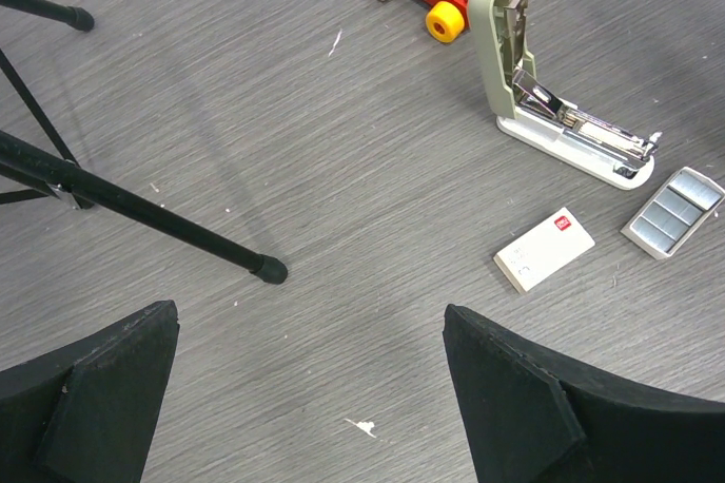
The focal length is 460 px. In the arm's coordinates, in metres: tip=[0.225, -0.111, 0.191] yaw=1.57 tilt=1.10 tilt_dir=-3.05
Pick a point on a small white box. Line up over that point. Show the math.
Small white box: at (554, 243)
Spot straight below the gripper: (356, 335)
Gap right in the picture ~ 0.132 m
Gap up in the picture ~ 0.056 m
Picture right, in the arm's axes = (cos(yaw), sin(yaw)) = (cos(1.57), sin(1.57)) = (0.001, 1.000)
Picture up, in the arm's axes = (-sin(yaw), cos(yaw)) = (-1.000, 0.001)
Move = gap right * picture right + gap up * picture up = 0.132 * (0.001, 1.000) + 0.056 * (-1.000, 0.001) = (-0.056, 0.132) m
Target = tip + move = (0.225, -0.111) + (-0.056, 0.132) = (0.169, 0.021) m
Distance to move = sqrt((-0.056)**2 + 0.132**2) = 0.143 m
Lined up before the move (within 0.02 m)? 0.143 >= 0.02, so no
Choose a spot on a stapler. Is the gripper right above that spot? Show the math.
Stapler: at (539, 118)
Spot straight below the gripper: (356, 335)
Gap right in the picture ~ 0.127 m
Gap up in the picture ~ 0.138 m
Picture right, in the arm's axes = (cos(yaw), sin(yaw)) = (cos(1.57), sin(1.57)) = (0.001, 1.000)
Picture up, in the arm's axes = (-sin(yaw), cos(yaw)) = (-1.000, 0.001)
Move = gap right * picture right + gap up * picture up = 0.127 * (0.001, 1.000) + 0.138 * (-1.000, 0.001) = (-0.138, 0.127) m
Target = tip + move = (0.225, -0.111) + (-0.138, 0.127) = (0.087, 0.016) m
Distance to move = sqrt((-0.138)**2 + 0.127**2) = 0.188 m
Lined up (within 0.02 m)? 0.188 >= 0.02, so no
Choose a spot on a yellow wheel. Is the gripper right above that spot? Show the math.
Yellow wheel: at (446, 23)
Spot straight below the gripper: (356, 335)
Gap right in the picture ~ 0.073 m
Gap up in the picture ~ 0.221 m
Picture right, in the arm's axes = (cos(yaw), sin(yaw)) = (cos(1.57), sin(1.57)) = (0.001, 1.000)
Picture up, in the arm's axes = (-sin(yaw), cos(yaw)) = (-1.000, 0.001)
Move = gap right * picture right + gap up * picture up = 0.073 * (0.001, 1.000) + 0.221 * (-1.000, 0.001) = (-0.221, 0.073) m
Target = tip + move = (0.225, -0.111) + (-0.221, 0.073) = (0.004, -0.038) m
Distance to move = sqrt((-0.221)**2 + 0.073**2) = 0.233 m
Lined up (within 0.02 m)? 0.233 >= 0.02, so no
